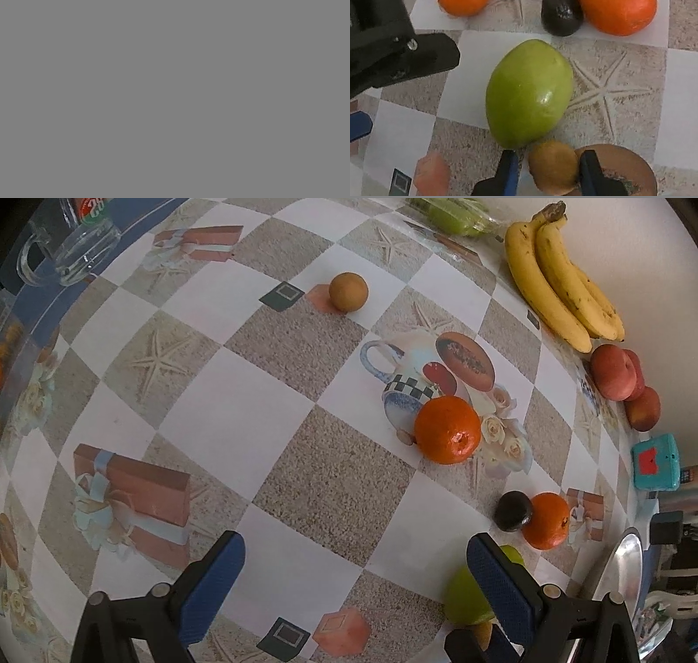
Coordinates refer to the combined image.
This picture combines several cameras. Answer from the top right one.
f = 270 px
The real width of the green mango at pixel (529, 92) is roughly 38 mm.
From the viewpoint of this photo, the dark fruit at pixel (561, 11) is 136 mm away.
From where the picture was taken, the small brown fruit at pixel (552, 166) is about 109 mm away.
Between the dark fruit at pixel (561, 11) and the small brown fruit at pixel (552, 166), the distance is 78 mm.
